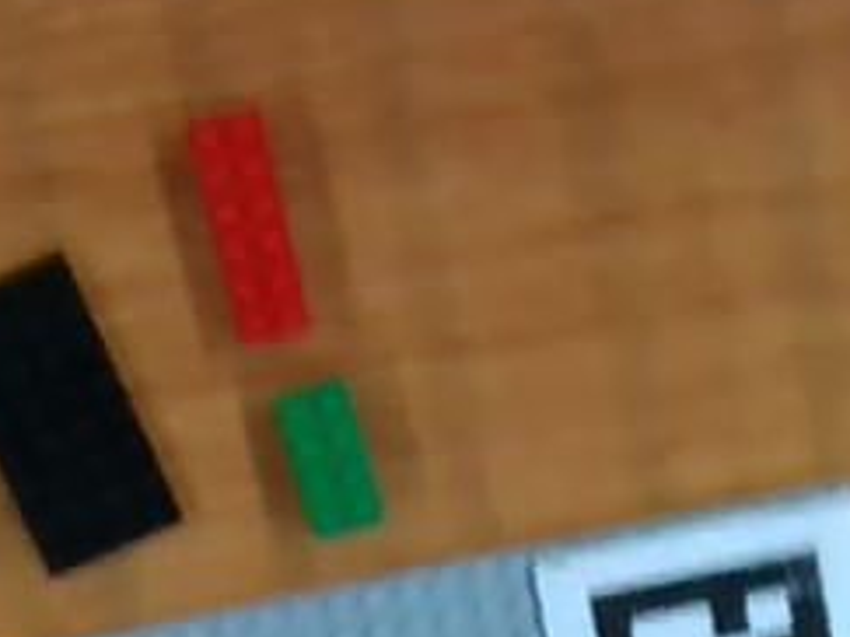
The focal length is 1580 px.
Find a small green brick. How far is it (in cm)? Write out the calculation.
Location: (327, 456)
Endpoints: (308, 388), (350, 529)
Span in pixels = sqrt((350 - 308)^2 + (529 - 388)^2) = 147 px
Physical span ≈ 3.3 cm
Distance = focal length * physical span / span in pixels = 1580 * 3.3 / 147 = 35.5 cm
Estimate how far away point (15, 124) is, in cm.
34.7
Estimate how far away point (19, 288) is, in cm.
35.2
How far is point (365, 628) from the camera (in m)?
0.36
